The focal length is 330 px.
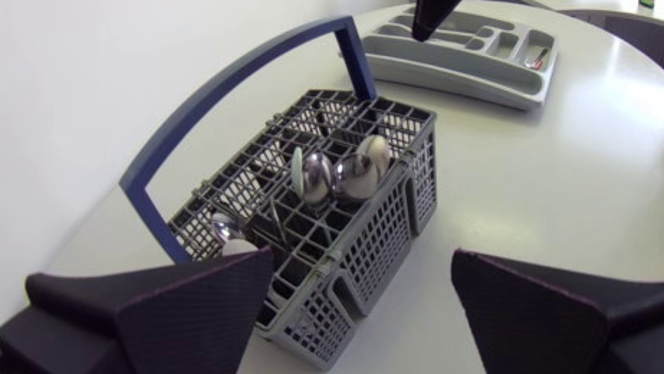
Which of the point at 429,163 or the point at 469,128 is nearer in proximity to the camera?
the point at 429,163

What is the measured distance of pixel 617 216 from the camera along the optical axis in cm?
25.5

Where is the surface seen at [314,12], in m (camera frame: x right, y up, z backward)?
(-0.062, 0.517, -0.870)

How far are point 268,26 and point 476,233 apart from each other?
2.394 feet

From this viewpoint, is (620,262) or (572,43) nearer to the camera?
(620,262)

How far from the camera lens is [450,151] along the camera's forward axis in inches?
15.39

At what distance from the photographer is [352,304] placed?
259 millimetres

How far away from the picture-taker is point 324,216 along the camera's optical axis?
0.705 feet

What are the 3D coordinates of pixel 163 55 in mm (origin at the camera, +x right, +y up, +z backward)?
(-363, 271, -583)

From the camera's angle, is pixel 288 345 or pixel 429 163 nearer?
pixel 288 345

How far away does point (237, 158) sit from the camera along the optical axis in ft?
0.936

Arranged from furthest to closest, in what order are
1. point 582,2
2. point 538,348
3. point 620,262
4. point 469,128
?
point 582,2
point 469,128
point 620,262
point 538,348

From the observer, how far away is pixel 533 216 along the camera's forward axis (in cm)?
29.5

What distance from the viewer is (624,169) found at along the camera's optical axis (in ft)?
0.946

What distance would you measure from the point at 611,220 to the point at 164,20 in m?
0.818

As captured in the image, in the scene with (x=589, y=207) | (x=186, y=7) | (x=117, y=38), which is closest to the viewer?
(x=589, y=207)

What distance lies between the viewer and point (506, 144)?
0.374 metres

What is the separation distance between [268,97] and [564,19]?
77.4cm

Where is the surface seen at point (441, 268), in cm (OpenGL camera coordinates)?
(10.3, -7.8, -29.1)

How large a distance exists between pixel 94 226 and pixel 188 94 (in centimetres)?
35.4

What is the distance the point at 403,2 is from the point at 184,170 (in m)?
1.164

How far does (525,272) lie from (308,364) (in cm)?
24.5

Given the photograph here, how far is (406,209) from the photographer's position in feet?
0.874
